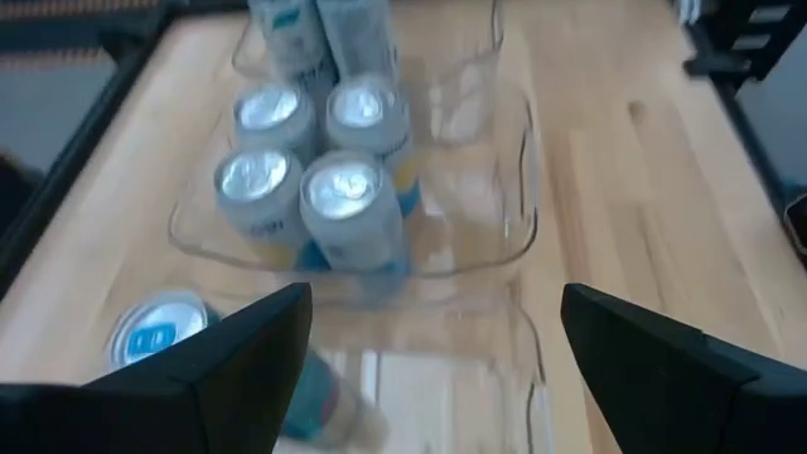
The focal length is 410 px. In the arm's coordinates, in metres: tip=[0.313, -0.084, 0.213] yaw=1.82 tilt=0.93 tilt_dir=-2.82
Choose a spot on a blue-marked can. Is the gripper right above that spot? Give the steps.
Blue-marked can: pixel (368, 124)
Going straight down, the gripper lands at: (452, 423)
Error right in the picture ≈ -0.048 m
Error up in the picture ≈ 0.179 m
Picture right, in the arm's axes = (cos(yaw), sin(yaw)) = (cos(1.82), sin(1.82)) = (-0.247, 0.969)
Picture up, in the arm's axes = (-sin(yaw), cos(yaw)) = (-0.969, -0.247)
Move = error right × picture right + error up × picture up = -0.048 × (-0.247, 0.969) + 0.179 × (-0.969, -0.247) = (-0.162, -0.091) m
Target = tip + move = (0.313, -0.084) + (-0.162, -0.091) = (0.151, -0.175) m
Length of the move = √((-0.162)² + (-0.091)²) = 0.186 m
Lined up (within 0.02 m)? 0.186 ≥ 0.02, so no
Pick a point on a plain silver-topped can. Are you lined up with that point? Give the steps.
Plain silver-topped can: pixel (272, 111)
Going straight down, the gripper lands at: (452, 423)
Error right in the picture ≈ -0.124 m
Error up in the picture ≈ 0.203 m
Picture right, in the arm's axes = (cos(yaw), sin(yaw)) = (cos(1.82), sin(1.82)) = (-0.247, 0.969)
Picture up, in the arm's axes = (-sin(yaw), cos(yaw)) = (-0.969, -0.247)
Move = error right × picture right + error up × picture up = -0.124 × (-0.247, 0.969) + 0.203 × (-0.969, -0.247) = (-0.166, -0.170) m
Target = tip + move = (0.313, -0.084) + (-0.166, -0.170) = (0.147, -0.254) m
Length of the move = √((-0.166)² + (-0.170)²) = 0.238 m
Lined up (within 0.02 m)? 0.238 ≥ 0.02, so no
